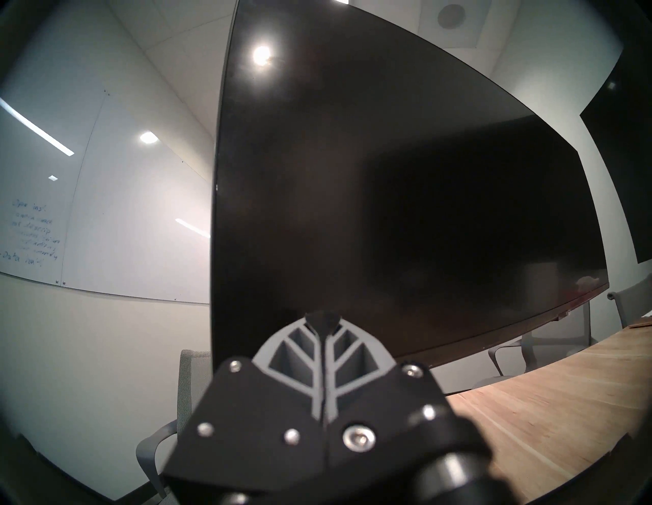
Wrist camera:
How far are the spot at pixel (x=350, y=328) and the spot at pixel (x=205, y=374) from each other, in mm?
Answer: 989 millimeters
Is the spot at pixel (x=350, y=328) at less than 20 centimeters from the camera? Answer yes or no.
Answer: yes
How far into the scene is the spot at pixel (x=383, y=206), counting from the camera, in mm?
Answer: 176 millimeters
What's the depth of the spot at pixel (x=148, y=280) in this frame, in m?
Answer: 1.478 meters
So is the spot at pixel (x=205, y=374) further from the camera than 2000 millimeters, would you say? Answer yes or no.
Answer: no
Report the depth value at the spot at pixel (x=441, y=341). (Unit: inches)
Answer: 6.8 inches
